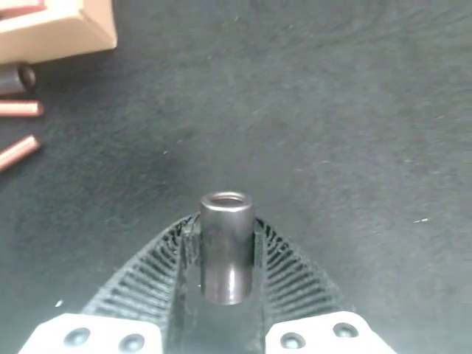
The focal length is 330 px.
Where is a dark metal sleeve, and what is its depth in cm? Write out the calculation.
Position in the image: (226, 254)
Edges: (200, 248), (254, 248)
Apparent size = 254 - 200 = 54 px
Real size ≈ 2.0 cm
Distance = focal length · real size / apparent size = 330 · 2.0 / 54 = 12.2 cm
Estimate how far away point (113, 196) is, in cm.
20.1
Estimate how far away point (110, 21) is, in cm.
19.6
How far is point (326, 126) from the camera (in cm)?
19.1
